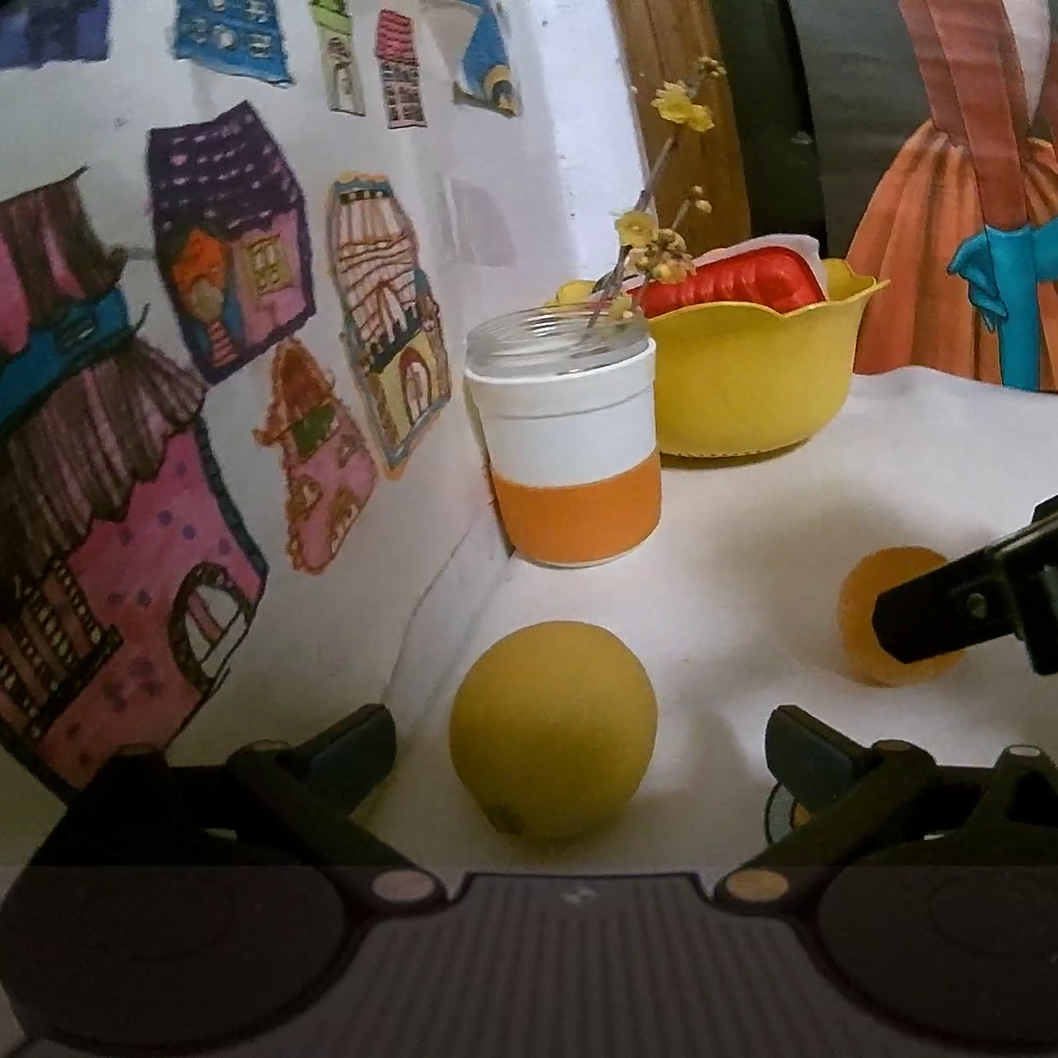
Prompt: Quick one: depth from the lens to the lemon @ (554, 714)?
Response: 14.2 cm

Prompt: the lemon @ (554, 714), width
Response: 5.6 cm

